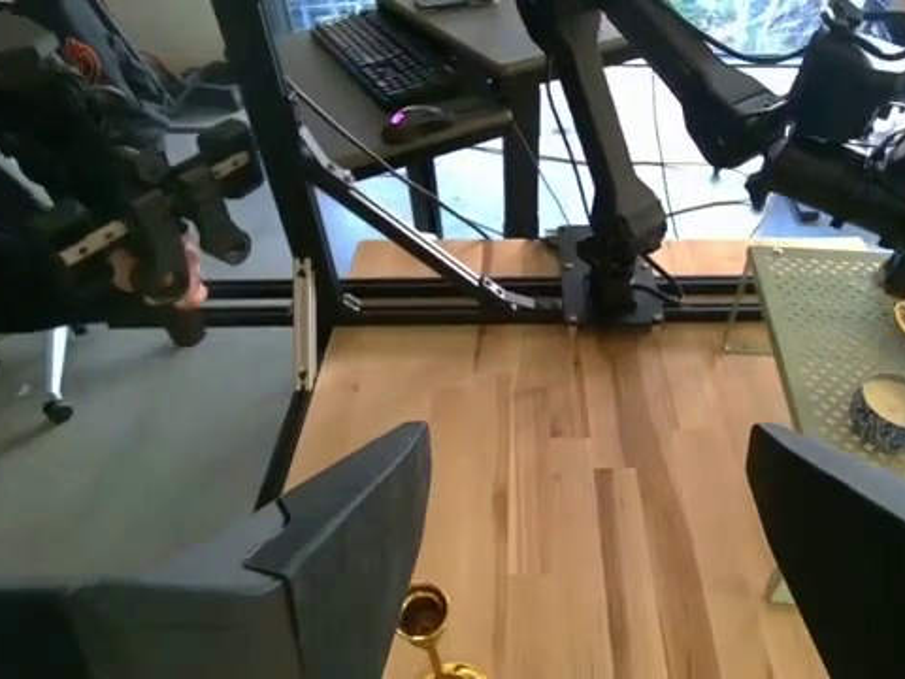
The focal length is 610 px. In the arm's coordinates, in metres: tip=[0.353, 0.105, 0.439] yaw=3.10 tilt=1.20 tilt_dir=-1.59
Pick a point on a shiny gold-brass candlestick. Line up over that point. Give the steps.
Shiny gold-brass candlestick: at (425, 604)
Where the gripper would land: below the image
Gap right in the image ≈ -0.091 m
Gap up in the image ≈ 0.092 m
Image right, in the arm's axes = (cos(yaw), sin(yaw)) = (cos(3.10), sin(3.10)) = (-0.999, 0.042)
Image up, in the arm's axes = (-sin(yaw), cos(yaw)) = (-0.042, -0.999)
Move = gap right × image right + gap up × image up = -0.091 × (-0.999, 0.042) + 0.092 × (-0.042, -0.999) = (0.087, -0.096) m
Goal = tip + move = (0.353, 0.105) + (0.087, -0.096) = (0.440, 0.009) m
Length of the move = √(0.087² + (-0.096)²) = 0.130 m
Lined up already (within 0.02 m)? 0.130 ≥ 0.02, so no
